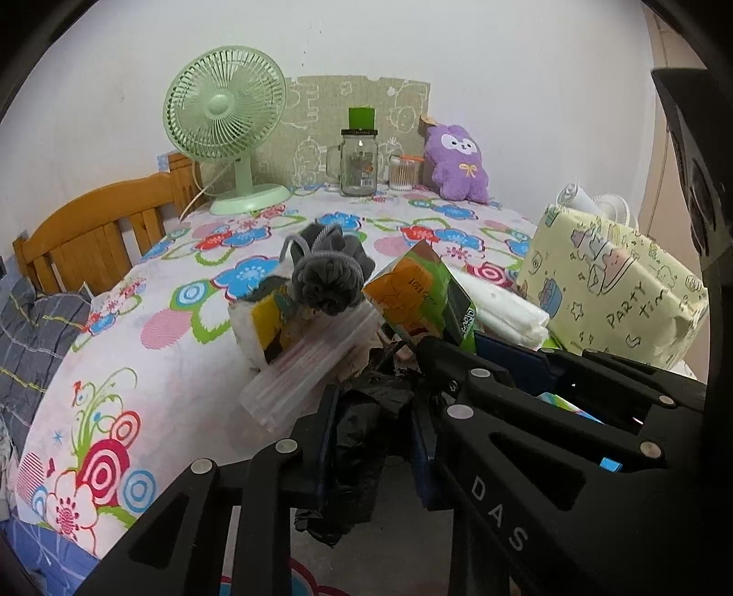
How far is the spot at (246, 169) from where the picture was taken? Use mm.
473
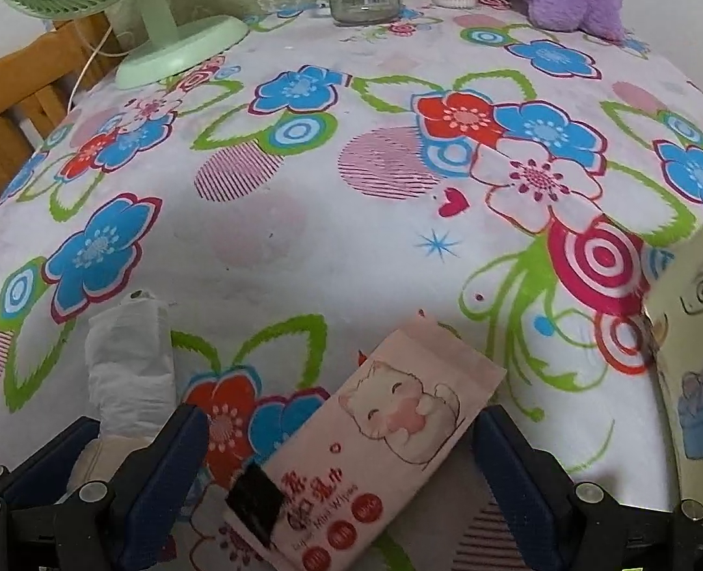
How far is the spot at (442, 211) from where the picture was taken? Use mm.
177
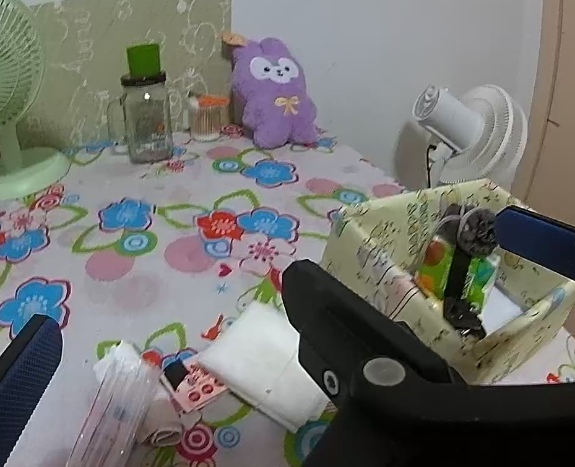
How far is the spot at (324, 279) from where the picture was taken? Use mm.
91
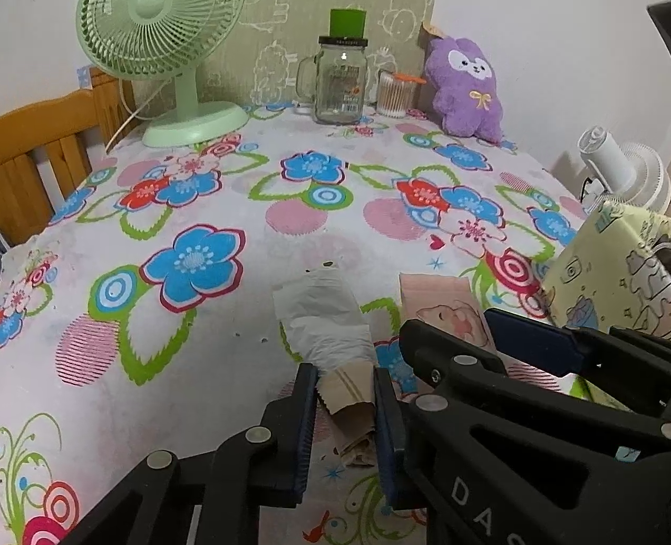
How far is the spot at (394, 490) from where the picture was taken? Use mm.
63
